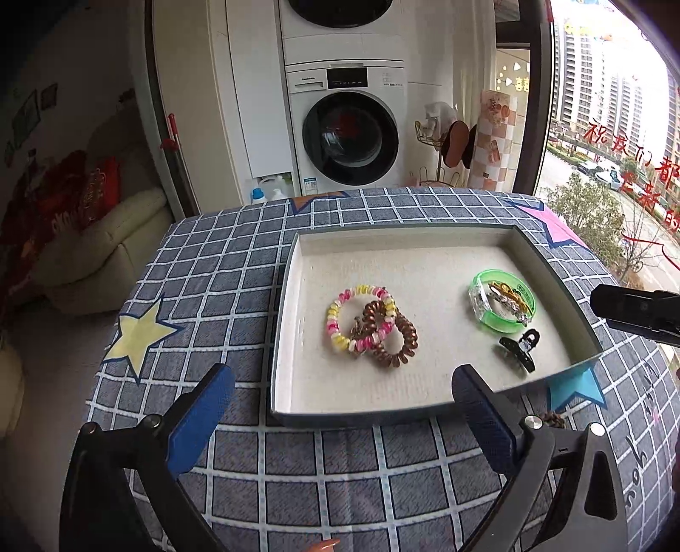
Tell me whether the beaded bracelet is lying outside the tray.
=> No, the beaded bracelet is inside the tray.
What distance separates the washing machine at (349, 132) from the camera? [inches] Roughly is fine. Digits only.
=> 44
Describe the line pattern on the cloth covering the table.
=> white grid lines
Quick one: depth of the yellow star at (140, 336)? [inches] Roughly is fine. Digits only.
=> 10
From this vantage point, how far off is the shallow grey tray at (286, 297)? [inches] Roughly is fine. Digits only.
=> 9
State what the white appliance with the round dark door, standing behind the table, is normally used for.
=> washing clothes
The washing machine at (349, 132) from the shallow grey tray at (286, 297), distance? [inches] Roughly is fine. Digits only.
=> 46
